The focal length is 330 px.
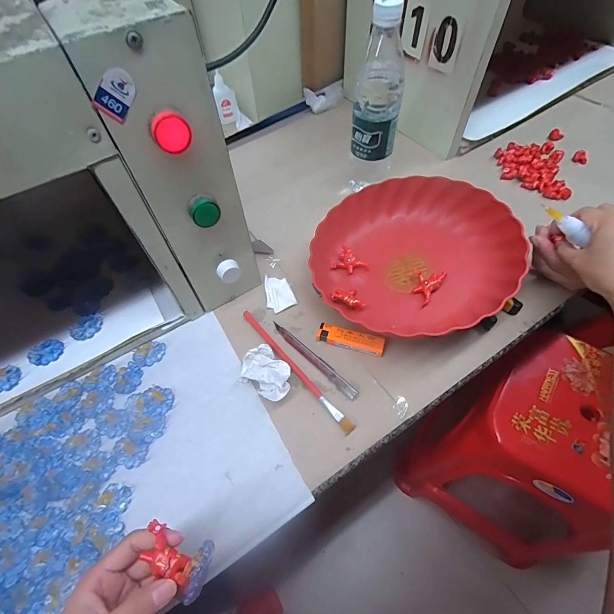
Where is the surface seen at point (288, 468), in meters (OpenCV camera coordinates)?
(-0.018, 0.163, 0.320)

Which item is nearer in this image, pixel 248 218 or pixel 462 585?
pixel 248 218

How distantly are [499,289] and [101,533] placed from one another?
480 millimetres

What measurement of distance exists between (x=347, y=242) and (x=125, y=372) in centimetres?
32.9

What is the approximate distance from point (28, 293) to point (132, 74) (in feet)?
1.11

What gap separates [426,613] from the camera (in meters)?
0.73

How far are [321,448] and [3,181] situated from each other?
13.02 inches

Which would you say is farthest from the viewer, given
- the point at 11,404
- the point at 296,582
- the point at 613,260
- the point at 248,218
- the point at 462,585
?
the point at 296,582

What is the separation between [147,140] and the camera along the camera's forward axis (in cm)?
26.9

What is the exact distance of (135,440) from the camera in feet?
1.10

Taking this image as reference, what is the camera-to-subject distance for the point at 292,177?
609 millimetres

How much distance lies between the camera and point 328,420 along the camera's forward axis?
13.57 inches

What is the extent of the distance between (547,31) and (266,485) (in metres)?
1.15

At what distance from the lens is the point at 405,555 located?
0.82m

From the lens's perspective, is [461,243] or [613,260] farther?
[461,243]

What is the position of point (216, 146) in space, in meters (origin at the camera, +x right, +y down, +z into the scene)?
(-0.077, -0.134, 0.298)

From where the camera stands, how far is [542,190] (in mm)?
539

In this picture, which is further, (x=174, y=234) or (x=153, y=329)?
(x=153, y=329)

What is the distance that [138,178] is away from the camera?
0.28 meters

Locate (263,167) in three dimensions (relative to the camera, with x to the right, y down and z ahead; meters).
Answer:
(-0.076, -0.236, 0.600)

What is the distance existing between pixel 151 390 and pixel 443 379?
33.0cm

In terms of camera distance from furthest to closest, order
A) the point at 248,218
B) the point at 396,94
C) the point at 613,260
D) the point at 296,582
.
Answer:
1. the point at 296,582
2. the point at 248,218
3. the point at 396,94
4. the point at 613,260

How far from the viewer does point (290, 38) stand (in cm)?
62.0
